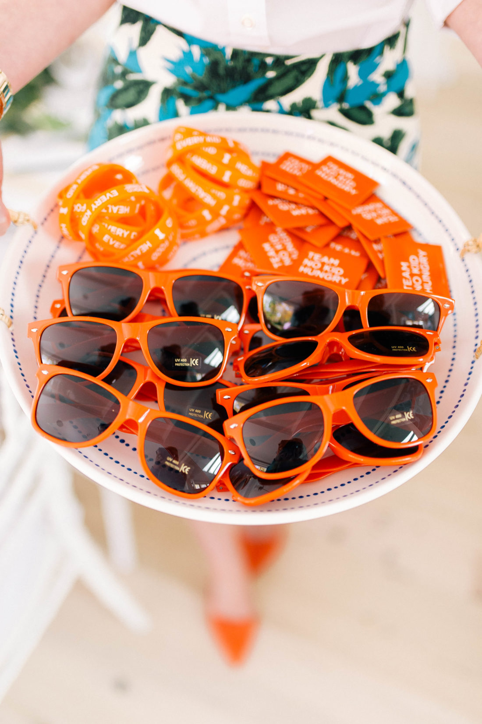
The z-distance from the camera to the dark sunglass lens at x=366, y=444 is 42.8 centimeters.
Relative to the camera, the orange foil packet at x=374, y=218 sits at a depth of 50.7 centimeters.
From the viewpoint of this photo, pixel x=86, y=399 is 44.4 centimeters away.
Along the camera's viewing axis, pixel x=127, y=591 is 64.9 centimeters out.
